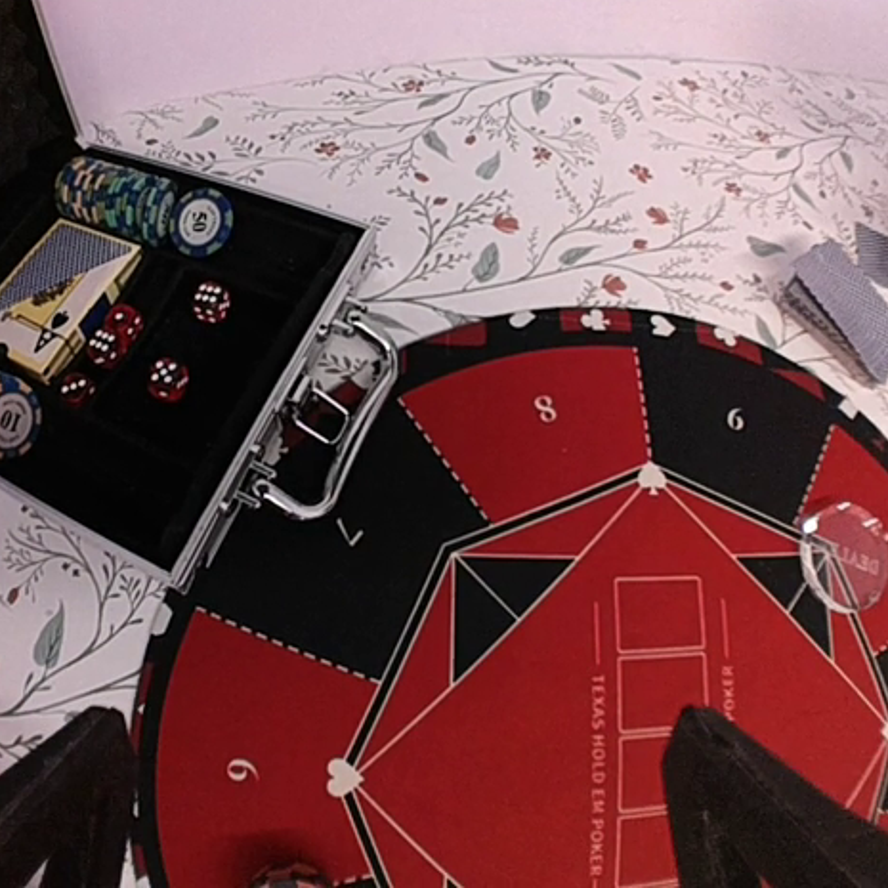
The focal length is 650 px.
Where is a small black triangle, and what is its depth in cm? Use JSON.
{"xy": [520, 583], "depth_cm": 28.5}
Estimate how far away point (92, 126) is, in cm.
40.7
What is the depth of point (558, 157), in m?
0.404
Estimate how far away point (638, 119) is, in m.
0.429
